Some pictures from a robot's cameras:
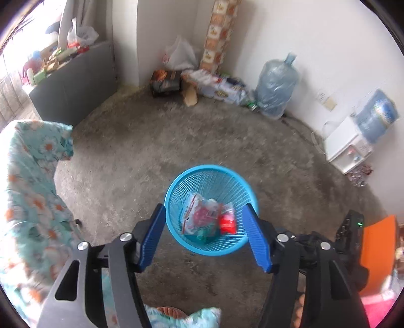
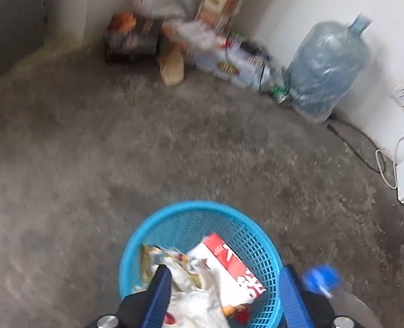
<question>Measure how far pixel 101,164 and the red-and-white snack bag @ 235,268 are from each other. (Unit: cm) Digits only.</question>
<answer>42.5</answer>
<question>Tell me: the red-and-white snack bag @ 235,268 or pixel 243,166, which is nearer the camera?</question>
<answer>red-and-white snack bag @ 235,268</answer>
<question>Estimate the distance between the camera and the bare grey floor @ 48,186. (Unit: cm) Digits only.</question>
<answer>56.8</answer>
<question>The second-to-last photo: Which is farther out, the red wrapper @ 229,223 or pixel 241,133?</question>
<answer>pixel 241,133</answer>
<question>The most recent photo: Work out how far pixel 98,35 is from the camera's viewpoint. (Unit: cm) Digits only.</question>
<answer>91.7</answer>
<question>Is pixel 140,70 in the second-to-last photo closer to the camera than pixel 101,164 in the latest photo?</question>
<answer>no</answer>
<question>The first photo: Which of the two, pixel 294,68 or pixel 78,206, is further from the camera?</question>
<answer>pixel 294,68</answer>
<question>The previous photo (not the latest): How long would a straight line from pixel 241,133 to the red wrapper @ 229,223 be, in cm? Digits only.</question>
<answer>55.8</answer>
